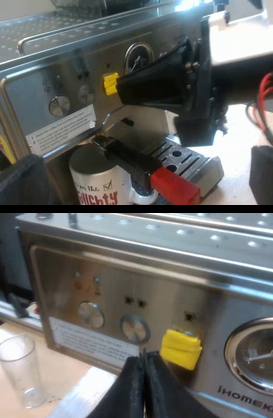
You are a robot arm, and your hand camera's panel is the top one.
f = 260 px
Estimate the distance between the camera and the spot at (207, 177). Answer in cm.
Somewhere near 45.6 cm.

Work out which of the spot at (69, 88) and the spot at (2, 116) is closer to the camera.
I'd say the spot at (2, 116).

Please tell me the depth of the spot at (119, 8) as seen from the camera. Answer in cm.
Around 33.2 cm.

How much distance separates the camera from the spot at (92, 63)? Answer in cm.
Approximately 24.9 cm.

